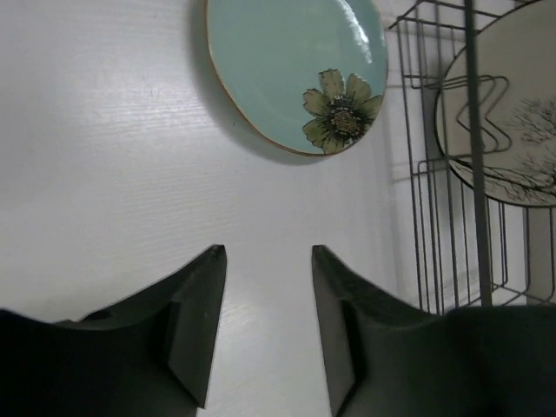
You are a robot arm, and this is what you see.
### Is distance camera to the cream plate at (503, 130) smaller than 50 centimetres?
Yep

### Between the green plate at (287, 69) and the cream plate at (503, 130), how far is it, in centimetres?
Roughly 25 centimetres.

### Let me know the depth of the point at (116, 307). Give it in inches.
It's about 3 inches away.

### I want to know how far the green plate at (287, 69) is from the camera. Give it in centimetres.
32 centimetres from the camera.

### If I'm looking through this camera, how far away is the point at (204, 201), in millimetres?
Its depth is about 279 millimetres.

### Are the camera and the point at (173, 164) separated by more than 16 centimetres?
Yep

